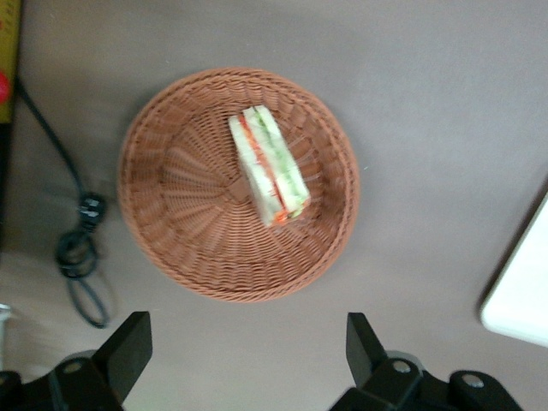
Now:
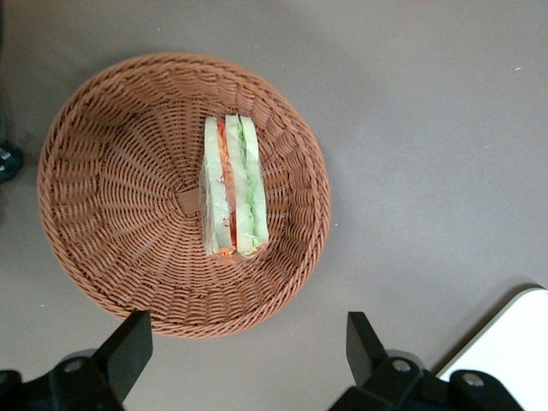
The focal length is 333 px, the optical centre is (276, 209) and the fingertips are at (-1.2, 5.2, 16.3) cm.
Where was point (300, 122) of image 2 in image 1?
[303, 93]
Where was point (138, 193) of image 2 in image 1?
[196, 198]
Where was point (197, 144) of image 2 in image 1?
[228, 142]
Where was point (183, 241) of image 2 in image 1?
[244, 224]
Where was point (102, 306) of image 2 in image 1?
[200, 293]
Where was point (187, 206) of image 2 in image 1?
[238, 194]
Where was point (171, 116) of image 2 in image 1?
[201, 127]
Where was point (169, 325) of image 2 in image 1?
[256, 292]
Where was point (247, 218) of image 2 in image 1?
[287, 184]
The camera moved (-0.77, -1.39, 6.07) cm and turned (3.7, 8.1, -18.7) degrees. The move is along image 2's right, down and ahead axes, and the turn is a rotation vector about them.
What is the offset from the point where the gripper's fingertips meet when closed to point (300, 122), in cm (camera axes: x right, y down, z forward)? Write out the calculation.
Same point in image 1: (303, 93)
Lens distortion: small, but there's too little parallax to triangulate reliably
Depth by eye ≈ 31.1 cm
Right of the camera = (x − centre x) × depth / focal length = (300 − 276) × 31.1 / 333 = 2.2 cm
Down from the camera = (y − centre y) × depth / focal length = (122 − 209) × 31.1 / 333 = -8.1 cm
From the fingertips = (right, down, depth) − fingertips = (2.2, -8.1, 31.1) − (-1.2, 5.2, 16.3) = (3.4, -13.3, 14.8) cm
Between the fingers? no
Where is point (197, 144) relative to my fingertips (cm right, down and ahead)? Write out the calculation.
Same point in image 1: (228, 142)
Lens distortion: small
Corrected for the turn = (228, 142) rotated by (-3.7, -8.1, 18.7) degrees = (202, 143)
Shift in x = 202 − 197 = 5 px, too small to triangulate
Depth by eye ≈ 34.9 cm
Right of the camera = (x − centre x) × depth / focal length = (197 − 276) × 34.9 / 333 = -8.3 cm
Down from the camera = (y − centre y) × depth / focal length = (144 − 209) × 34.9 / 333 = -6.8 cm
From the fingertips = (right, down, depth) − fingertips = (-8.3, -6.8, 34.9) − (-1.2, 5.2, 16.3) = (-7.1, -12.0, 18.6) cm
Between the fingers? no
